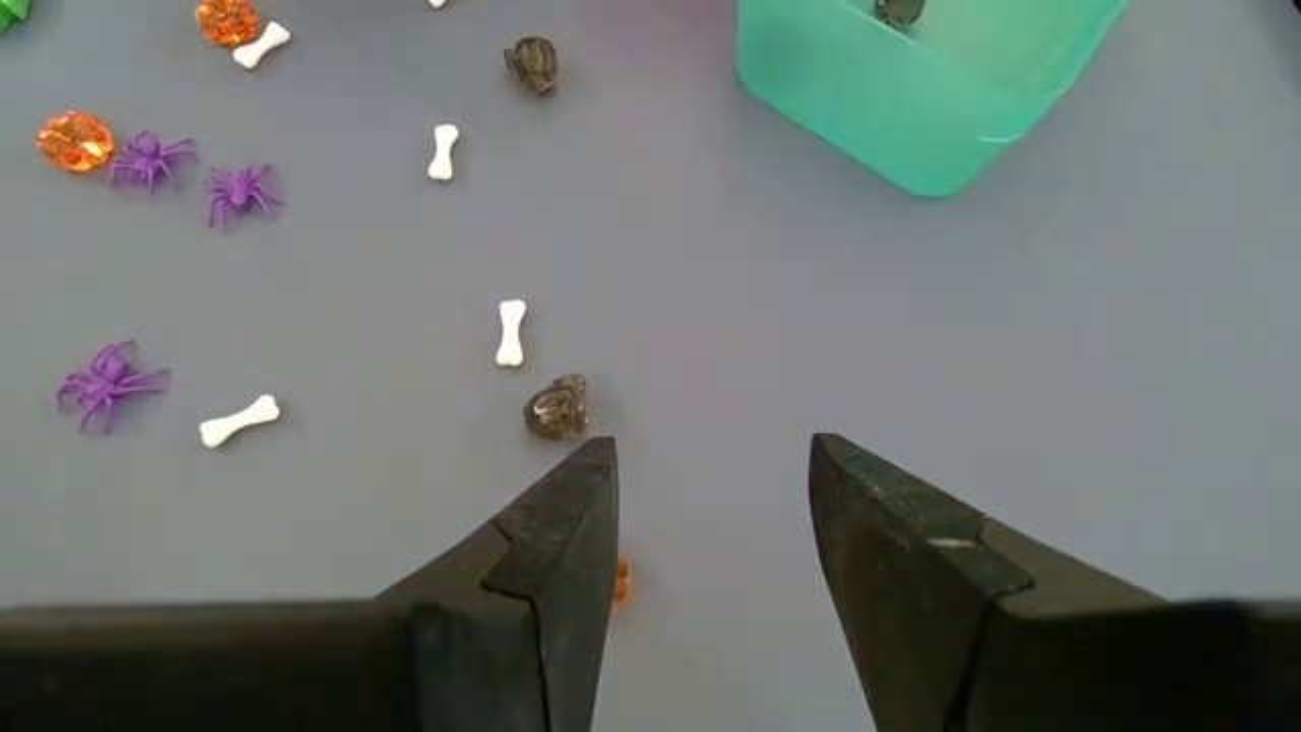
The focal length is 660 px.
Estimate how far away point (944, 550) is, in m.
0.067
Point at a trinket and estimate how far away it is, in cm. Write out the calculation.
Position in the image: (558, 405)
Edges: (525, 407), (586, 407)
Size in pixels = 586 - 525 = 61 px
True size ≈ 2.0 cm
Distance = focal length · true size / size in pixels = 660 · 2.0 / 61 = 21.6 cm
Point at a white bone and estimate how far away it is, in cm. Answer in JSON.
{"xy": [259, 413], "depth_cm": 22.2}
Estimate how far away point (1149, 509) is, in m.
0.222
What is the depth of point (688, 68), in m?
0.289
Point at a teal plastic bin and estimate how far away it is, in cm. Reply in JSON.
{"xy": [919, 98], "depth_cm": 22.6}
